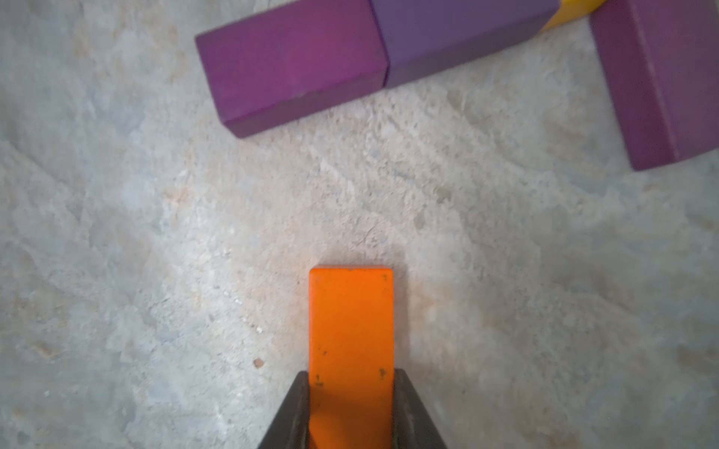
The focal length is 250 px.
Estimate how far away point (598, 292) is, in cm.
10.3
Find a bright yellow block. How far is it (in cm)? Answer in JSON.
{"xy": [563, 17], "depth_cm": 9.3}
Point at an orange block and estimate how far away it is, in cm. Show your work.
Position in the image: (335, 359)
Opposite edges: (309, 357), (393, 357)
Size in the image = 393 − 309 = 84 px
Real size ≈ 2.8 cm
Depth = focal length × real size ÷ size in the image = 250 × 2.8 ÷ 84 = 8.3 cm
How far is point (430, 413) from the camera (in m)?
0.103
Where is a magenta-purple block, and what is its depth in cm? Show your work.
Position in the image: (300, 58)
Opposite edges: (210, 89), (378, 32)
Size in the image = √((378 − 210)² + (89 − 32)²) = 177 px
Real size ≈ 6.0 cm
Depth = focal length × real size ÷ size in the image = 250 × 6.0 ÷ 177 = 8.5 cm
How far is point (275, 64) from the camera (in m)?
0.087
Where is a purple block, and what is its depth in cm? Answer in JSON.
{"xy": [435, 33], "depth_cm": 8.8}
